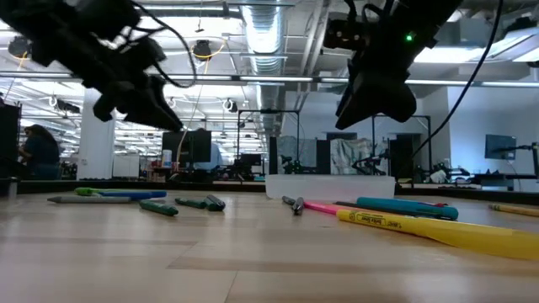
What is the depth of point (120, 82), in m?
0.335
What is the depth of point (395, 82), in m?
0.272
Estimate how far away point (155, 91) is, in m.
0.444
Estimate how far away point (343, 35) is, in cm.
28.4
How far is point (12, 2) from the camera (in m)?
0.361
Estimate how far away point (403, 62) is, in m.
0.303
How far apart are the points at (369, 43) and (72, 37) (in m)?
0.388
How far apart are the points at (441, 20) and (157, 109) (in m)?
0.374
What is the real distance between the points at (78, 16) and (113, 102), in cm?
15.9
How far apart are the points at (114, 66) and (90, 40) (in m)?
0.053
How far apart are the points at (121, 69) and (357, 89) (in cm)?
32.3
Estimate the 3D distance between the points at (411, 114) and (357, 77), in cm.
6.4
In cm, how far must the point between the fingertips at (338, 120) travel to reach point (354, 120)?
3.7
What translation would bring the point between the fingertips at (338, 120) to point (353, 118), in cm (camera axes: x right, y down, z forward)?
1.0, 0.1, -3.6
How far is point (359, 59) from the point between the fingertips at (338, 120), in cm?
8.5
